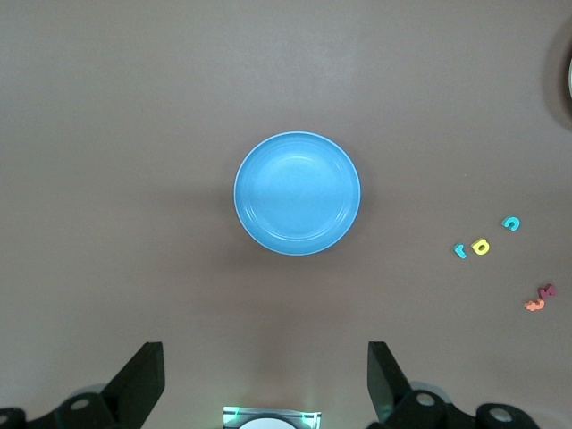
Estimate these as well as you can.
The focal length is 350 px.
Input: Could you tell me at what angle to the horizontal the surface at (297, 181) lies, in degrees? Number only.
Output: 0
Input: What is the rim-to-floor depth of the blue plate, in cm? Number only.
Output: 1.8
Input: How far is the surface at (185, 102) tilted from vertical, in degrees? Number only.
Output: 90
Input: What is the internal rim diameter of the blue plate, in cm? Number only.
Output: 18.5
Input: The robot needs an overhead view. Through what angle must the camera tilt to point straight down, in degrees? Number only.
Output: 15
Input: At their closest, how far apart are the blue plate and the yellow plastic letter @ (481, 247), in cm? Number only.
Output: 21.4
